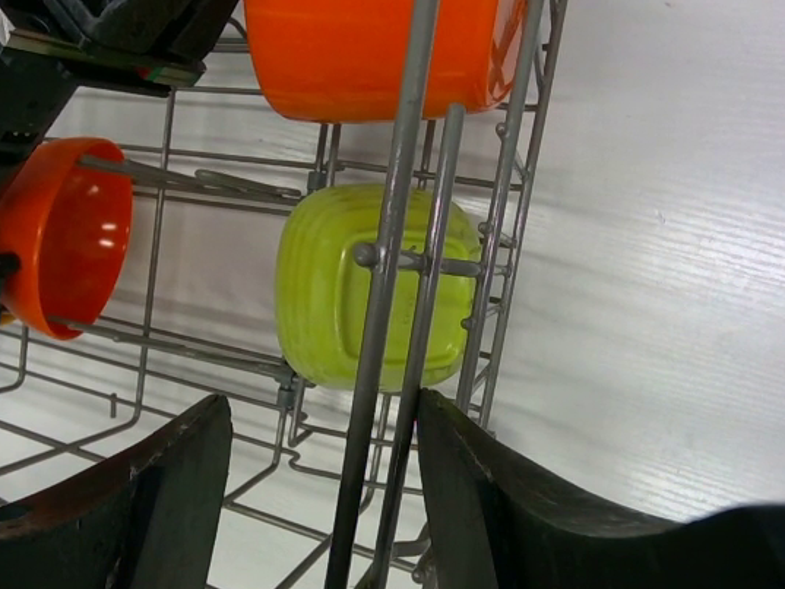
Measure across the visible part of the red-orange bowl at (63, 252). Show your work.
True span: about 10.0 cm
Edges: (10, 313), (121, 152)
Span in the image = sqrt((121 - 10)^2 + (313 - 152)^2) = 196 px
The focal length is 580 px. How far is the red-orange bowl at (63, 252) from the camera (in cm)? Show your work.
Depth = focal length * true span / span in the image = 580 * 10.0 / 196 = 29.6 cm
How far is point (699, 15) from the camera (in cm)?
28.1
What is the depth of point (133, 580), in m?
0.08
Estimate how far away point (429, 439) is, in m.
0.13
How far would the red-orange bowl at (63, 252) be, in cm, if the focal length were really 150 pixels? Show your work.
Depth = focal length * true span / span in the image = 150 * 10.0 / 196 = 7.7 cm
